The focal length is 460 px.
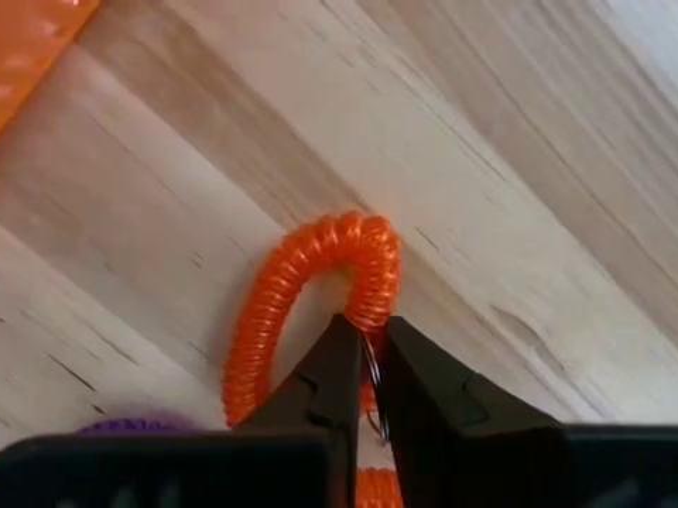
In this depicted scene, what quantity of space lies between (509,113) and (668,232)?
4.8 cm

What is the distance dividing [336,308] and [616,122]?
2.90 inches

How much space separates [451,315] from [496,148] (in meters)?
0.040

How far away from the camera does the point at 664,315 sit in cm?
11.3

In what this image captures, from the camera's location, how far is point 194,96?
0.310 feet

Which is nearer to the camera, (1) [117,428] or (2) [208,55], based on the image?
(2) [208,55]

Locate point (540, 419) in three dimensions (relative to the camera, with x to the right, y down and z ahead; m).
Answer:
(0.027, 0.022, 0.061)

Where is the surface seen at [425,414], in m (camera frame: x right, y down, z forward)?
(0.013, 0.024, 0.069)

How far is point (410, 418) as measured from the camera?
7.6 cm

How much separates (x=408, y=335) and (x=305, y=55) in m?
0.060

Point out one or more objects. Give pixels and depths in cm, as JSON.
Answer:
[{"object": "orange spring keychain", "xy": [294, 306], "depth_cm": 10.9}]

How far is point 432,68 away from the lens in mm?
95

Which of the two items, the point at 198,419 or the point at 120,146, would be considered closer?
the point at 120,146

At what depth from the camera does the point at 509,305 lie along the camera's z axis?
111 millimetres

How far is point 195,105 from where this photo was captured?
0.095 meters

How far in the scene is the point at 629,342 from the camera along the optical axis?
11.5 centimetres

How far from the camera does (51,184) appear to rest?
0.098 m
